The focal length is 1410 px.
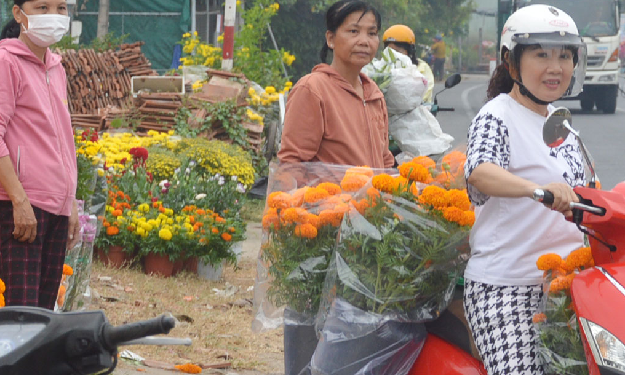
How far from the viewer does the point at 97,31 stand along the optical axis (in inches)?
1202

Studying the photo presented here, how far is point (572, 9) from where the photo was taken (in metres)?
33.3

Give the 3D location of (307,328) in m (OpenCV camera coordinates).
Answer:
(-0.02, 0.50, 5.03)

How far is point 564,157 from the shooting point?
4446mm

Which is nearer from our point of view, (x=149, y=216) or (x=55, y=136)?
(x=55, y=136)

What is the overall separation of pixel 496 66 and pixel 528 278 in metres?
0.79

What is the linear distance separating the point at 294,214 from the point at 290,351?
0.53 m

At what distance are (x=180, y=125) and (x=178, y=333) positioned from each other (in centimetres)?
543

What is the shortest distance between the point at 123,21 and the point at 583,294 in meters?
29.3

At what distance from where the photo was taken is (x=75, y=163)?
594 centimetres

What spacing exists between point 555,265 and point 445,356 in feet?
2.01

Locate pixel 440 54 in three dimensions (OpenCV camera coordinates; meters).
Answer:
(4.34, -4.53, 47.85)

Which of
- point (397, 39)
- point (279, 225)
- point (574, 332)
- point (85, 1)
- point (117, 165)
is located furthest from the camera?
point (85, 1)

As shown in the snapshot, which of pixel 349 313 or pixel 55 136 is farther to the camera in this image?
pixel 55 136

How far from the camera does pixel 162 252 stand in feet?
32.8

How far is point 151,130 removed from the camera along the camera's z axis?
561 inches

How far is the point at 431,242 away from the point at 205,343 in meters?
4.18

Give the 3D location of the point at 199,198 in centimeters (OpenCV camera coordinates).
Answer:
(-81, 8, 1026)

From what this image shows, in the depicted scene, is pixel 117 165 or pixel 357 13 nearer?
pixel 357 13

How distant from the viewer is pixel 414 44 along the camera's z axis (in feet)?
33.2

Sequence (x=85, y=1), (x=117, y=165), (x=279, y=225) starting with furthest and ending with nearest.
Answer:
(x=85, y=1) > (x=117, y=165) > (x=279, y=225)

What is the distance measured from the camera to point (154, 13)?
30.1m

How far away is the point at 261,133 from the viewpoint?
14214 millimetres
